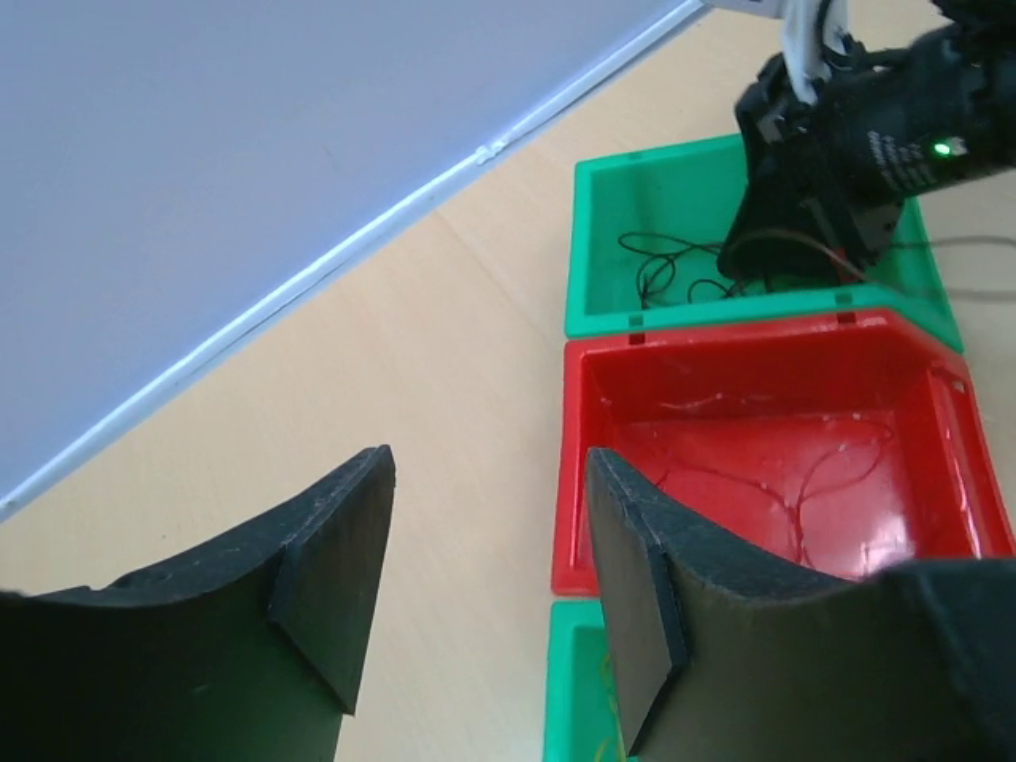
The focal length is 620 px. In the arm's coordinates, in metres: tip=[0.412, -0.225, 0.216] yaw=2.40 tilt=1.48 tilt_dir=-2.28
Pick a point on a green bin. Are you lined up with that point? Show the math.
Green bin: at (678, 191)
Going straight down, the gripper lands at: (636, 629)
Gap right in the picture ≈ 0.062 m
Gap up in the picture ≈ 0.230 m
Picture right, in the arm's axes = (cos(yaw), sin(yaw)) = (cos(2.40), sin(2.40)) = (-0.737, 0.675)
Picture up, in the arm's axes = (-sin(yaw), cos(yaw)) = (-0.675, -0.737)
Move = gap right · picture right + gap up · picture up = 0.062 · (-0.737, 0.675) + 0.230 · (-0.675, -0.737) = (-0.201, -0.128) m
Goal = tip + move = (0.412, -0.225) + (-0.201, -0.128) = (0.211, -0.353) m
Length of the move = √((-0.201)² + (-0.128)²) = 0.238 m
Lined up (within 0.02 m)? 0.238 ≥ 0.02, so no
